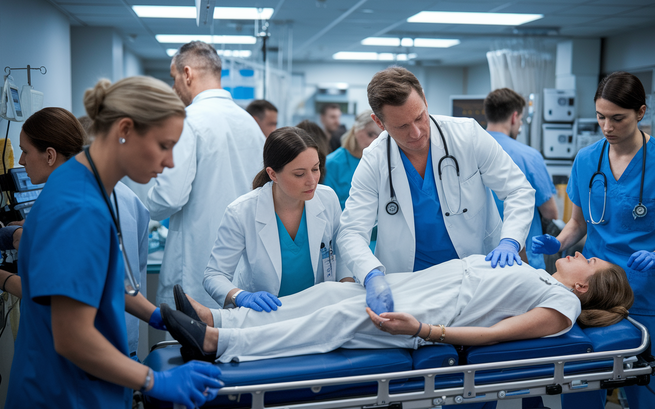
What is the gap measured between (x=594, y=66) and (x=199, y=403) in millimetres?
6629

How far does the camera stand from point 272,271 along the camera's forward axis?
1.80 m

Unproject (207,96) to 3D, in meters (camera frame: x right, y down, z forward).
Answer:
(-0.57, -0.51, 2.38)

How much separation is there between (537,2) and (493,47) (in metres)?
1.22

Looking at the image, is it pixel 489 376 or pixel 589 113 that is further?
pixel 589 113

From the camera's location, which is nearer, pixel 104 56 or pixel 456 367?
pixel 456 367

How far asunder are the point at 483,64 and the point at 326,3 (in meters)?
5.54

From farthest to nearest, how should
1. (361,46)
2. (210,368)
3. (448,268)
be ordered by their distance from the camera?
(361,46) → (448,268) → (210,368)

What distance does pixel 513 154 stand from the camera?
2.61 m

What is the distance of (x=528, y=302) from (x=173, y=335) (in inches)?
44.2

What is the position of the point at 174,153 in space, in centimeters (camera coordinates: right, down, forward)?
(-66, -22, 216)

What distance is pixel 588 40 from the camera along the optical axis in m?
6.23

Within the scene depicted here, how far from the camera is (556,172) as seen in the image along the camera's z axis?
15.7 ft

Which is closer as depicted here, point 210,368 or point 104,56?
point 210,368

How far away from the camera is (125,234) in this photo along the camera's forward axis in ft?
5.19

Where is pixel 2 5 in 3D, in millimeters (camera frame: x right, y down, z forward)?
(-1720, -1055, 2682)

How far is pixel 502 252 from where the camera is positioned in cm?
165

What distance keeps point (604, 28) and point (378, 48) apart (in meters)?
3.21

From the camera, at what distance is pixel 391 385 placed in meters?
1.42

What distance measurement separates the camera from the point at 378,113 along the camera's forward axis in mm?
1726

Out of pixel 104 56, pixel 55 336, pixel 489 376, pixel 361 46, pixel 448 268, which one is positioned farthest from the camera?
pixel 361 46

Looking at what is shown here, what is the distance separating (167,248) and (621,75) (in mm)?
1976

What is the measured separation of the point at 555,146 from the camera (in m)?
5.24
